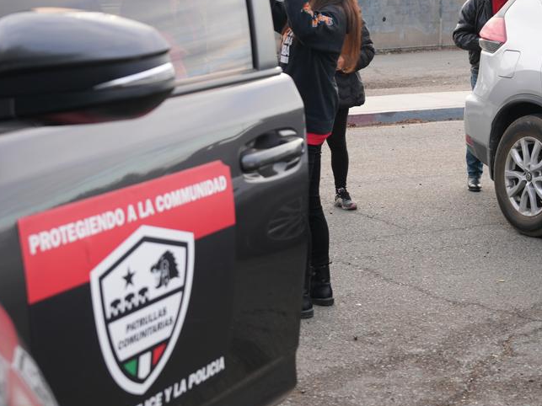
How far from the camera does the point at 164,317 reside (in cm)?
262

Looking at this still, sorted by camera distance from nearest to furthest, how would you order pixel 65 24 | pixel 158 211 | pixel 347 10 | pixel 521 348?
pixel 65 24 → pixel 158 211 → pixel 521 348 → pixel 347 10

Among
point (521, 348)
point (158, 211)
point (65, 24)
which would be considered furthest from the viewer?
point (521, 348)

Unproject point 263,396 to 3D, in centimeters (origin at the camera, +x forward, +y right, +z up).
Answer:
(303, -2, -50)

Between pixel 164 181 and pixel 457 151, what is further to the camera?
pixel 457 151

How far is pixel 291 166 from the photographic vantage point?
315cm

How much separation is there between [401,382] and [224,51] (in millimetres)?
2127

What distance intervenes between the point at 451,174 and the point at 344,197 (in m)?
1.65

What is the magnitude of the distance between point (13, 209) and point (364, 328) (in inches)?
137

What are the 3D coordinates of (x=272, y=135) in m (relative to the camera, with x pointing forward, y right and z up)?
(3.10, 0.01, 0.18)

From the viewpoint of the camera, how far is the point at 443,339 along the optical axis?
17.4 ft

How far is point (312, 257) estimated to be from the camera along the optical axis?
581 cm

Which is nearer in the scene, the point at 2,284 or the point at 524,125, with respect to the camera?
the point at 2,284

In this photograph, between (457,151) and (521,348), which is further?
(457,151)

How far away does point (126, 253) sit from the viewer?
2507mm

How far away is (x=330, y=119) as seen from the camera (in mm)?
5977

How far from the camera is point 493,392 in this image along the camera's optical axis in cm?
466

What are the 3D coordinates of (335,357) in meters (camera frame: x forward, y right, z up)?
(5.11, 0.28, -0.68)

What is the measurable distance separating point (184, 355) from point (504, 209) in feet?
16.3

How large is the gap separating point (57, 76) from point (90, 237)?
60 cm

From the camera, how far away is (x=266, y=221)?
9.81 ft

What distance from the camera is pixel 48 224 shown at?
2293 mm

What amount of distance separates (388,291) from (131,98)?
14.0 feet
